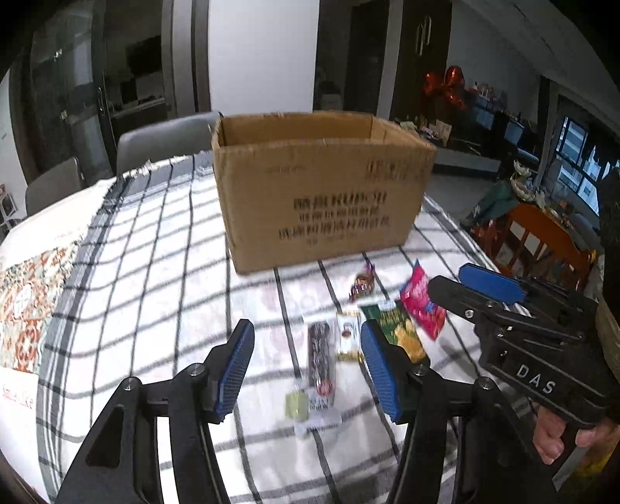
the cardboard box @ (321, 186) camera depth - 8.4 inches
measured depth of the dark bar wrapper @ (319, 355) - 7.8 inches
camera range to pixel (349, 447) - 6.0 inches
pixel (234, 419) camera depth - 6.5 inches
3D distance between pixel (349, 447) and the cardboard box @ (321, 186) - 9.2 inches
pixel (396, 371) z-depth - 3.0 inches
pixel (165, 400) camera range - 2.4 inches
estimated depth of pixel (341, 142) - 7.3 inches
